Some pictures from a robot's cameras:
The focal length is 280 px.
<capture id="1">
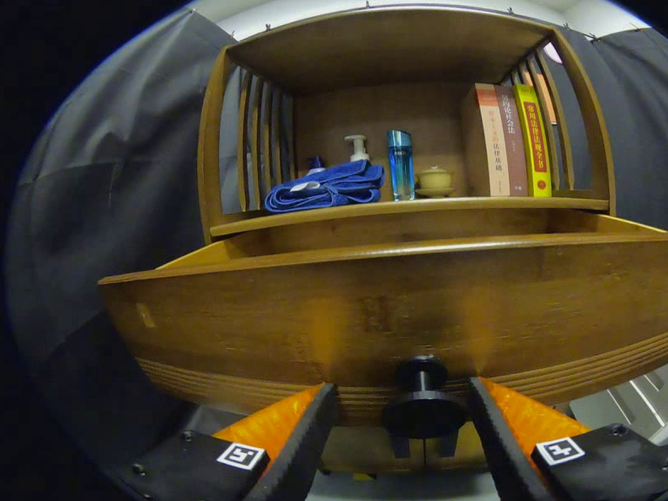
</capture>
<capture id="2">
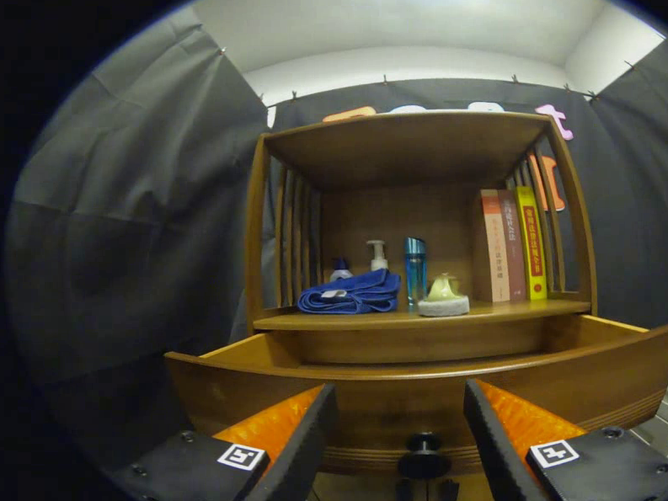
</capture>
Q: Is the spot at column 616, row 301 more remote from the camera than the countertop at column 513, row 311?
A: yes
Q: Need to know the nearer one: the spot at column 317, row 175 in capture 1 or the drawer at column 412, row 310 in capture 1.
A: Should be the drawer at column 412, row 310 in capture 1.
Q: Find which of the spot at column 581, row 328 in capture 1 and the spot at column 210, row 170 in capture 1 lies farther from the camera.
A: Farther: the spot at column 210, row 170 in capture 1
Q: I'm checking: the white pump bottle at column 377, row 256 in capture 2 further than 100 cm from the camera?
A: no
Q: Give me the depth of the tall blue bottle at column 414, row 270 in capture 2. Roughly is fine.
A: The tall blue bottle at column 414, row 270 in capture 2 sits about 70 cm away.
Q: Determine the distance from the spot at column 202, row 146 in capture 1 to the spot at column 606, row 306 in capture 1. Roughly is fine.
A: It's about 50 cm.
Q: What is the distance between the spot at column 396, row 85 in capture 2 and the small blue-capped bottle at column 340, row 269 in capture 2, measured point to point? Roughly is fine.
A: It's about 142 cm.
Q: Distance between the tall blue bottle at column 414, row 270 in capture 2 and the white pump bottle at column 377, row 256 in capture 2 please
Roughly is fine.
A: About 12 cm, straight-line.
